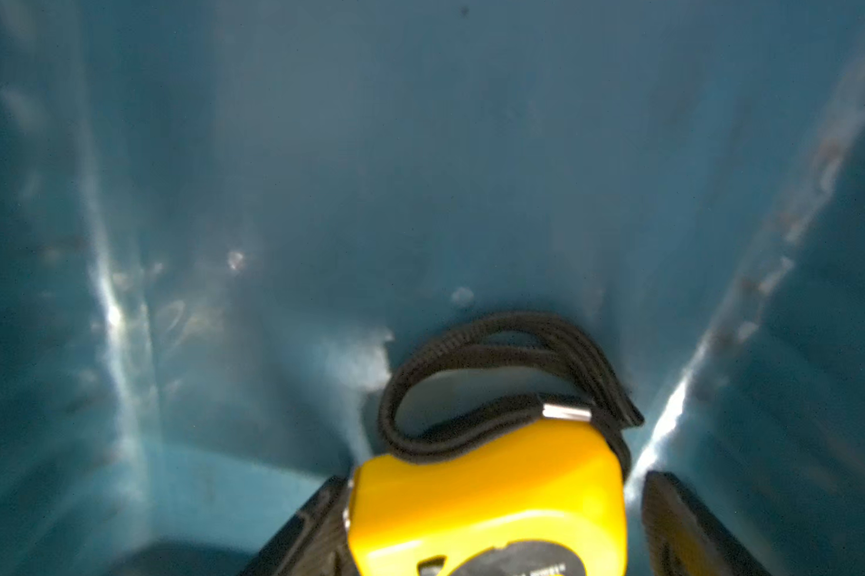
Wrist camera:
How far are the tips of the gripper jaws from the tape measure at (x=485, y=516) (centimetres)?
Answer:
1.9
